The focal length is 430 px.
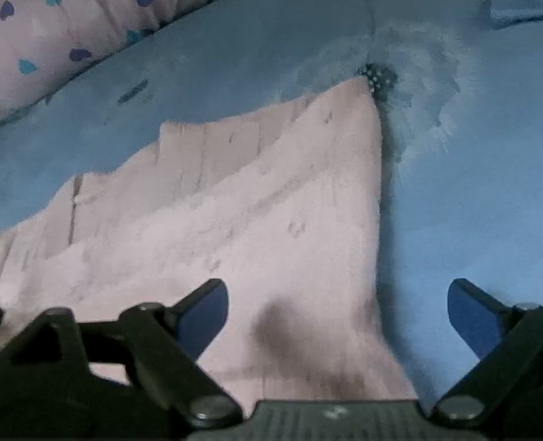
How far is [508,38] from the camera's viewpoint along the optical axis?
25.3 centimetres

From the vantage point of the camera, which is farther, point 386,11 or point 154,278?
point 386,11

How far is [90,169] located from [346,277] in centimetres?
37.0

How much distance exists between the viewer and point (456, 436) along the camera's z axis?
50 mm

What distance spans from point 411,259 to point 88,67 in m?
0.81

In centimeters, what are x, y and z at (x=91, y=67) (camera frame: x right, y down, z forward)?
(-37.9, -30.0, 77.9)

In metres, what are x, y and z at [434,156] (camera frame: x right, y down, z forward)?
(0.090, -0.036, 0.224)

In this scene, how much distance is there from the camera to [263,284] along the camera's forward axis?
20.5cm

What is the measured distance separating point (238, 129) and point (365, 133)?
0.400 ft

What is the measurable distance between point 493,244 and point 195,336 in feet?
0.44

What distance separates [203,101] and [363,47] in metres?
0.17

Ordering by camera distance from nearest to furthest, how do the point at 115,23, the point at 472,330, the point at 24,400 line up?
1. the point at 24,400
2. the point at 472,330
3. the point at 115,23

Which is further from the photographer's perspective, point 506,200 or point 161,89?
point 161,89

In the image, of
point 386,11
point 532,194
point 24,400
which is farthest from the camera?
point 386,11

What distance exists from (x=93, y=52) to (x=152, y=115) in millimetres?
407

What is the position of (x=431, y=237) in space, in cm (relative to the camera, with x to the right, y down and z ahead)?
(7.6, 0.9, 19.3)

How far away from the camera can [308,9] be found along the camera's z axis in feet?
1.55

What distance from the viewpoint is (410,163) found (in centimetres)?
22.9

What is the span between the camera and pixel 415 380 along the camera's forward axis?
0.15 m

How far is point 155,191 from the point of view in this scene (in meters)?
0.32

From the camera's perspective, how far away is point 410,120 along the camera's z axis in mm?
251

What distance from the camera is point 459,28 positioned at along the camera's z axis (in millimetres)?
291

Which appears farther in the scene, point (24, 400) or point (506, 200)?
point (506, 200)
